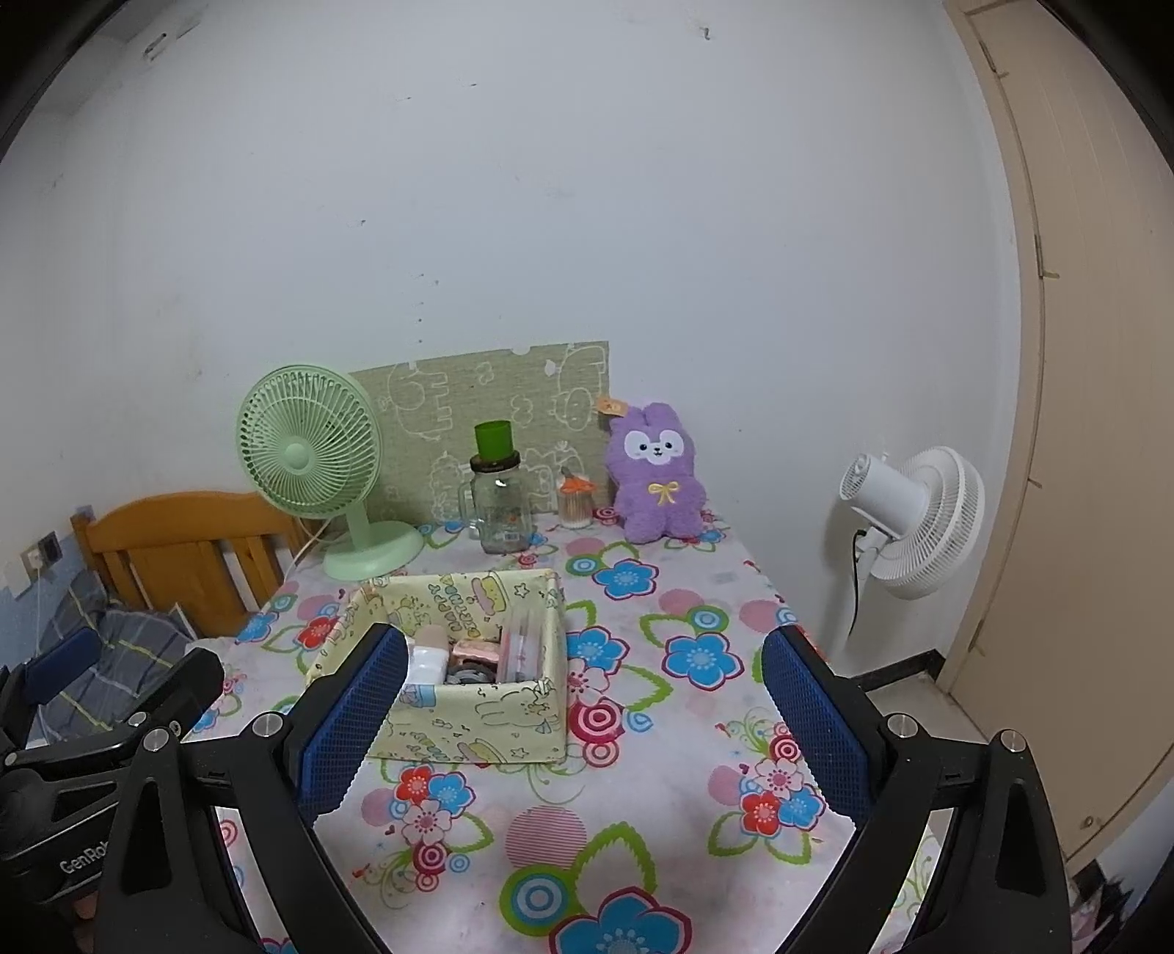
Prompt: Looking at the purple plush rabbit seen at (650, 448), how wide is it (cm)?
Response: 11.8 cm

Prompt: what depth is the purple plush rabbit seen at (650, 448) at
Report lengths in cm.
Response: 66.1 cm

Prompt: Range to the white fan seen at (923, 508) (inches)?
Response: 24.2 in

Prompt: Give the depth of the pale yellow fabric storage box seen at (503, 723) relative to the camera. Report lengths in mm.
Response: 290 mm

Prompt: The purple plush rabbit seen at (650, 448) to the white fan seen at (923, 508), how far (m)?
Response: 0.494 m

